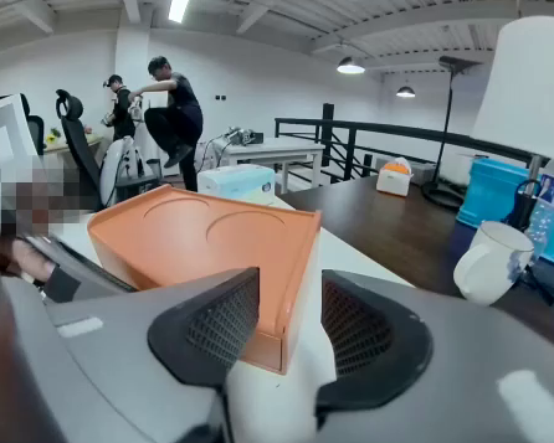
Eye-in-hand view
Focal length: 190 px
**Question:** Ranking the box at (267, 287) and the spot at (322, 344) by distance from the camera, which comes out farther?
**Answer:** spot at (322, 344)

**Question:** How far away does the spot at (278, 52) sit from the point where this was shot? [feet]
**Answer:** 9.6

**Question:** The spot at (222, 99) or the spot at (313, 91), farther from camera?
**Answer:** spot at (313, 91)

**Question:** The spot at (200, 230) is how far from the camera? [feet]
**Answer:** 0.6

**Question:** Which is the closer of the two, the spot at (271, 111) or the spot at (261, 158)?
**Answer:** spot at (261, 158)

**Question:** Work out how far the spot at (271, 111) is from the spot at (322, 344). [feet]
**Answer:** 13.3

